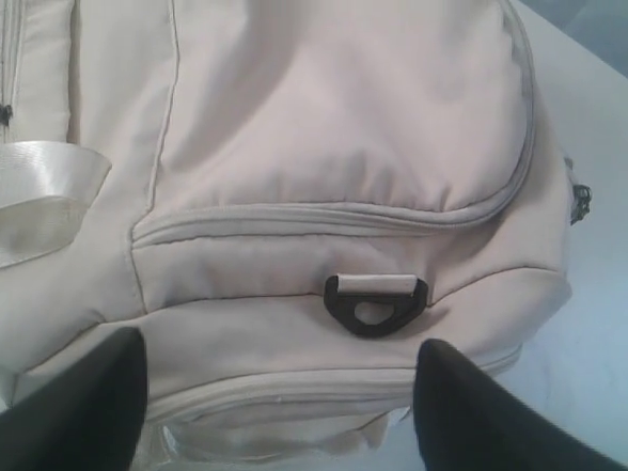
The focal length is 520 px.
estimated depth of the pale webbing strap at [19, 198] - 29.6cm.
required lateral move for the pale webbing strap at [19, 198] - Left.
